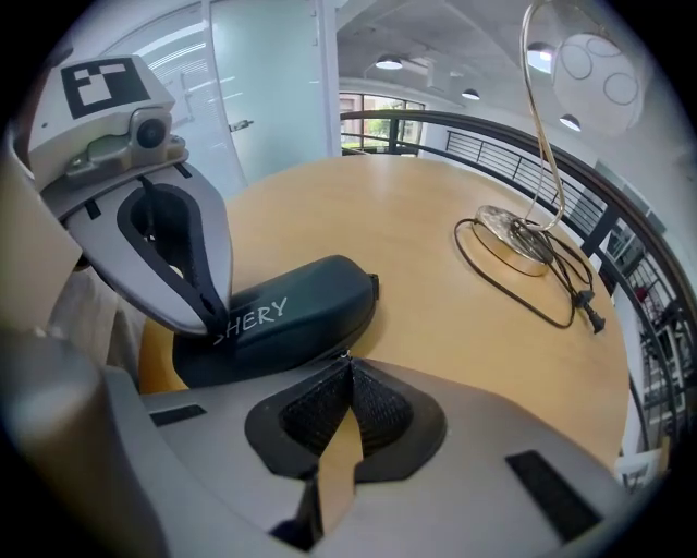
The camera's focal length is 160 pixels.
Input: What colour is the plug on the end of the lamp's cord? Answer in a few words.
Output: Black
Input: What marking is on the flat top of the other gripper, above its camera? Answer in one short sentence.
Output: It has a black-and-white square marker pattern.
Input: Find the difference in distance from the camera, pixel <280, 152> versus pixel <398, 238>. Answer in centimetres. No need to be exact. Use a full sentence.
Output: Pixel <280, 152> is more remote from the camera than pixel <398, 238> by 109 cm.
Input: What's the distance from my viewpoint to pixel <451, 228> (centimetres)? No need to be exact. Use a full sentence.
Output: The distance between the camera and pixel <451, 228> comes out to 23 cm.
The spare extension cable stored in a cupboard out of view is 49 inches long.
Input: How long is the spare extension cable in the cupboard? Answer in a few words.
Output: 49 inches
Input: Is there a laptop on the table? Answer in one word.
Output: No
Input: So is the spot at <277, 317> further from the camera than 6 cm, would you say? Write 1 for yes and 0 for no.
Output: 1
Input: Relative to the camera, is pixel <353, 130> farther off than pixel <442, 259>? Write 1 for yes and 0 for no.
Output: 1
